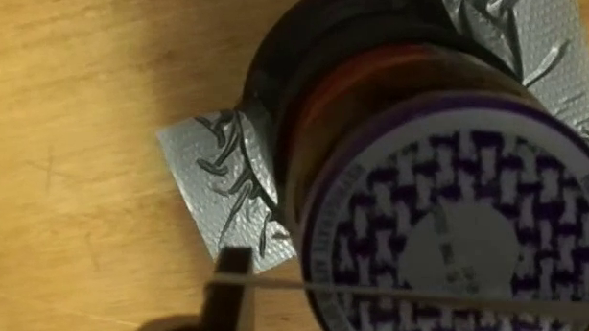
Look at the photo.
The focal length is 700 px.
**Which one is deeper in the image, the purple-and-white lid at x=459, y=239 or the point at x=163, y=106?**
The point at x=163, y=106

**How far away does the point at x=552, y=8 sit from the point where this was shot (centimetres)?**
About 25.6 centimetres

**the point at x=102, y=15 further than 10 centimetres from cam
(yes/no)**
Yes

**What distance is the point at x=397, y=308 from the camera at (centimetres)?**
About 14.7 centimetres

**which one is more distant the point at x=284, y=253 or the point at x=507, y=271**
The point at x=284, y=253

